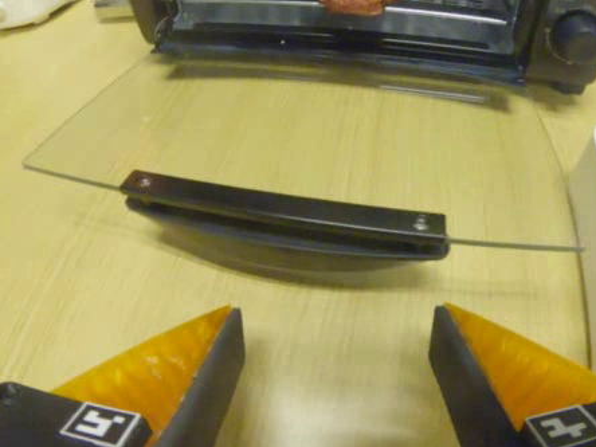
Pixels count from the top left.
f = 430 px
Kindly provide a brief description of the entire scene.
A small dark oven stands on a pale, wood-toned surface with its glass door lowered towards the camera. A reddish-brown item is partly visible inside the oven, and a pale object appears at the right edge. Two orange and black gripper fingers bearing black and white markers extend into the lower corners.

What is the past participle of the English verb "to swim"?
The past participle of "to swim" is "swum".

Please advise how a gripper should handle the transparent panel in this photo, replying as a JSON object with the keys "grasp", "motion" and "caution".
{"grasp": "Hold the black handle along the front edge rather than the glass itself.", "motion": "Swing the panel gently upward about its hinged rear edge to close it.", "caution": "Avoid pressing down on the open panel or striking the glass, and treat it as possibly hot."}

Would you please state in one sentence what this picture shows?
The picture shows a robotic or hand-held gripper facing a countertop oven whose glass door is open.

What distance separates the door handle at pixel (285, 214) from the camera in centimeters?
16.0

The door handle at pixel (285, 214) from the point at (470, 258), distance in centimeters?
9.8

